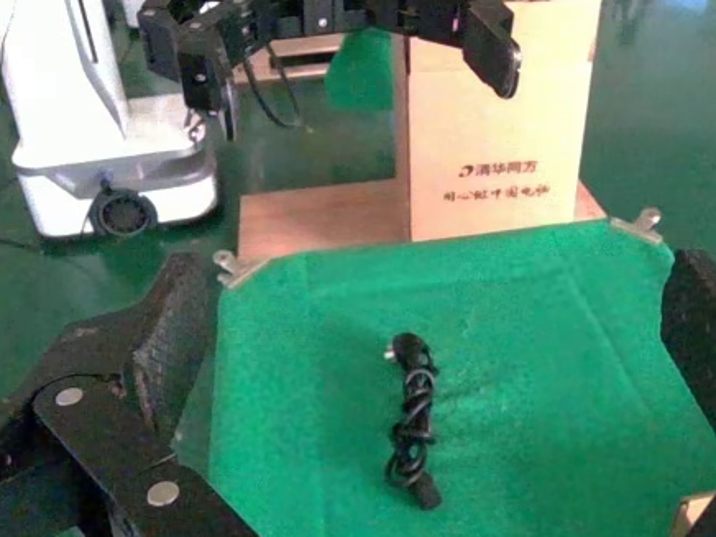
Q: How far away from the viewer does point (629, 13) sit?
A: 341.5cm
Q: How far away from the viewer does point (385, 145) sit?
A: 261.3cm
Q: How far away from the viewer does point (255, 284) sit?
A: 94.4cm
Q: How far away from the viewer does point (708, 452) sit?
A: 67.2cm
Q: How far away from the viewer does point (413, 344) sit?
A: 81.3cm
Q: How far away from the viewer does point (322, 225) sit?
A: 212.2cm
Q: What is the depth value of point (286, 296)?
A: 91.6cm
